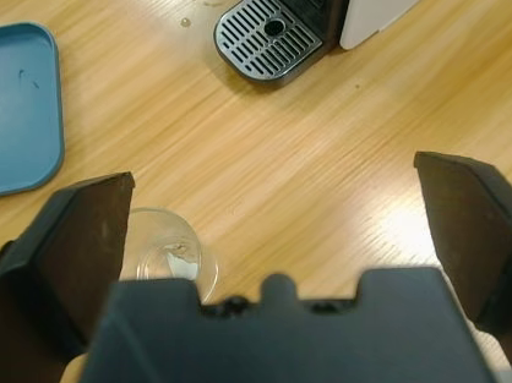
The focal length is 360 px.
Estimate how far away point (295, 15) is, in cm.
33.1
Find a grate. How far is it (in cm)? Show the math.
Position in the image: (262, 40)
Edge pixels: (232, 9), (292, 69)
Size in the image = √((292 − 232)² + (69 − 9)²) = 85 px
Physical size ≈ 8.1 cm
Distance from the camera = focal length × physical size / size in the image = 360 × 8.1 / 85 = 34.3 cm
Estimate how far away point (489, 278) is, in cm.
8.2
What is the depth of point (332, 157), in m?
0.325
